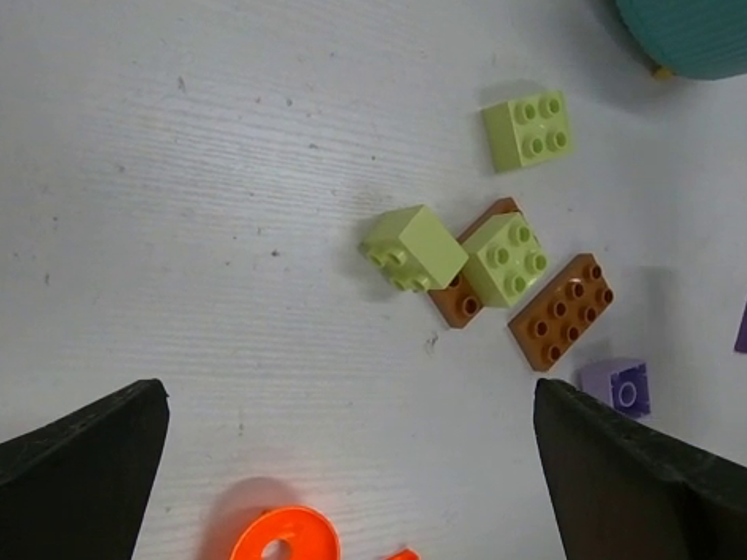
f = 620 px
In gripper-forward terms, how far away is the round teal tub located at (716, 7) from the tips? approx. 21.4 cm
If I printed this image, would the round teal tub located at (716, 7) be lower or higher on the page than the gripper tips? higher
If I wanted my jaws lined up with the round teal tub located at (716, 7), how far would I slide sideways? right by 16.9 cm
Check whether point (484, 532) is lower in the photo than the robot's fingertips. yes
